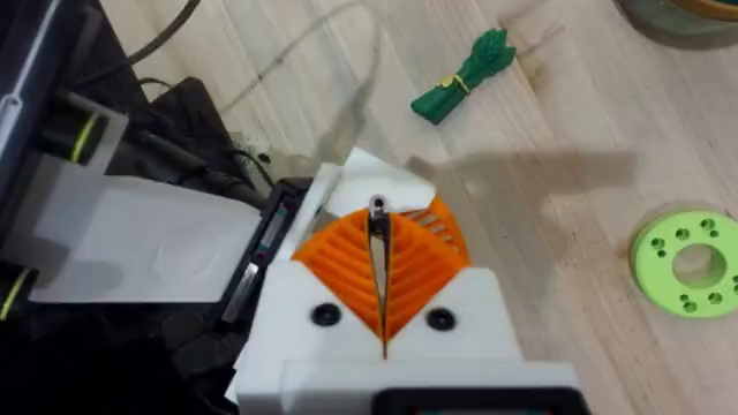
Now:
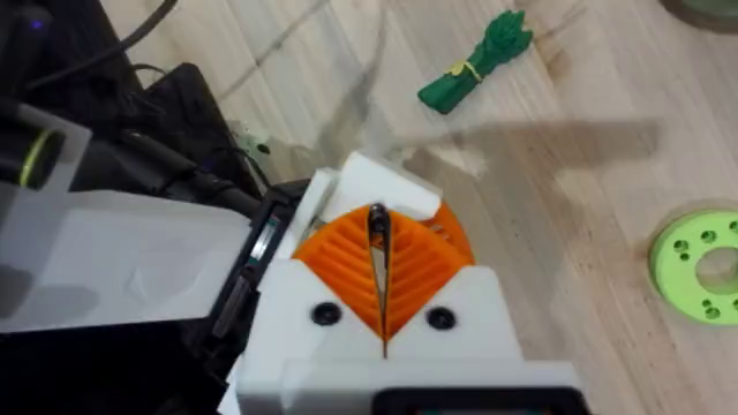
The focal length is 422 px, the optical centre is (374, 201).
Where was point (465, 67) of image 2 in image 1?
[454, 80]
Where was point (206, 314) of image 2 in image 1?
[218, 298]
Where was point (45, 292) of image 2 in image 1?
[78, 266]
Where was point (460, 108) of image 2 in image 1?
[451, 118]
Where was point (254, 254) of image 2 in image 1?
[263, 241]
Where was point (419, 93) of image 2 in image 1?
[412, 104]
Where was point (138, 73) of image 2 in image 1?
[144, 87]
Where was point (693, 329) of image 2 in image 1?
[673, 323]
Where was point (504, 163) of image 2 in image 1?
[492, 169]
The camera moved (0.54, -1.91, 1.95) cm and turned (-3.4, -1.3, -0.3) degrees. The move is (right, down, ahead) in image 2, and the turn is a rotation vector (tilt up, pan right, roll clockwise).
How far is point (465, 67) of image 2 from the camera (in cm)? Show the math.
Same point in image 1: (454, 80)
Lens distortion: small
With the camera's turn undone = (454, 80) rotated by (3.4, 1.3, 0.3) degrees = (466, 52)
Shift in y = 52 - 67 = -15 px
Pixels from centre = 52 - 201 = -149 px
Depth = (focal length · move down - pixels from centre · move ahead) / shift = (422 · (-1.91) - (-149) · 1.95) / (-15) = (-806.02 - (-290.55)) / (-15) = -515.47 / (-15) = 34.4 cm
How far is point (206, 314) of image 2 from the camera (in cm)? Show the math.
Same point in image 1: (218, 298)
Lens distortion: small
With the camera's turn undone = (218, 298) rotated by (3.4, 1.3, 0.3) degrees = (230, 271)
Shift in y = 271 - 314 = -43 px
Pixels from centre = 271 - 201 = 70 px
Depth = (focal length · move down - pixels from centre · move ahead) / shift = (422 · (-1.91) - 70 · 1.95) / (-43) = (-806.02 - 136.5) / (-43) = -942.52 / (-43) = 21.9 cm
